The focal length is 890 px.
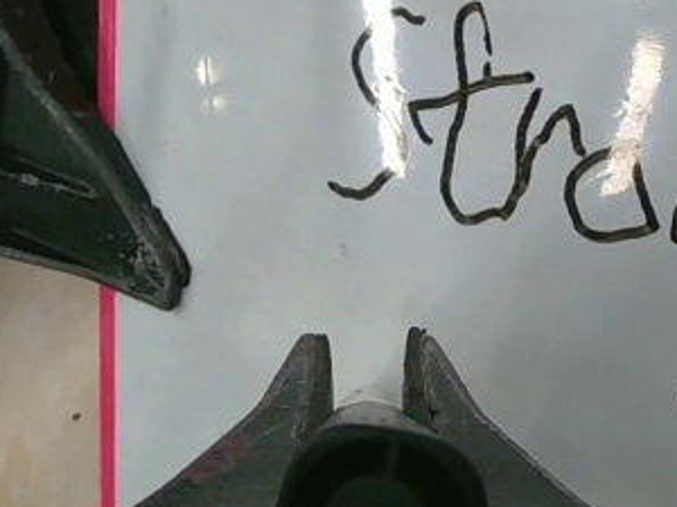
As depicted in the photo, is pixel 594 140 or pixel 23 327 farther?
pixel 23 327

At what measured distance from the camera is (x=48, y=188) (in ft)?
0.811

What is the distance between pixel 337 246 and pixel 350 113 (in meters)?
0.033

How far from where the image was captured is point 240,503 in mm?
85

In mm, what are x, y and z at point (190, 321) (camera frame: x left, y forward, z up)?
(40, 247, -19)

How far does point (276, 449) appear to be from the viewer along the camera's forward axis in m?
0.102

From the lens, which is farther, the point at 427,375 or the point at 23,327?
the point at 23,327

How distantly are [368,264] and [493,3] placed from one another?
6.7 cm

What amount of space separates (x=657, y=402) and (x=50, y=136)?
169 mm

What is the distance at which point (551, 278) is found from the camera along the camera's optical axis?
0.186m

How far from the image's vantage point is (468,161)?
190 mm

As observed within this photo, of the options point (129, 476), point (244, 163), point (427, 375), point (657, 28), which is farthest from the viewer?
point (129, 476)

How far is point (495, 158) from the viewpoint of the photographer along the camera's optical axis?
0.614ft

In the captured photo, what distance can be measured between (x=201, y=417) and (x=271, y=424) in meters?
0.146

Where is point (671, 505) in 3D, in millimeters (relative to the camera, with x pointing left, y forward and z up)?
(-70, 181, -53)

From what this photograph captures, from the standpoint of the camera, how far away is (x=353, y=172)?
207 millimetres

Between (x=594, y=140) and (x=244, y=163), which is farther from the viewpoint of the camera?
(x=244, y=163)

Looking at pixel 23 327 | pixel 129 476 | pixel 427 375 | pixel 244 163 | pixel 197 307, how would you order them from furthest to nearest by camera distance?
pixel 23 327, pixel 129 476, pixel 197 307, pixel 244 163, pixel 427 375

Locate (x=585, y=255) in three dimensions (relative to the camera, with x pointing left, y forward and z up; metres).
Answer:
(-0.051, 0.181, 0.000)

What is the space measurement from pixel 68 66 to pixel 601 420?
167 mm

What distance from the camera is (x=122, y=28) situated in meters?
0.233

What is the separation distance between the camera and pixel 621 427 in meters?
0.184

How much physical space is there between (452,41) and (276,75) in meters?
0.047
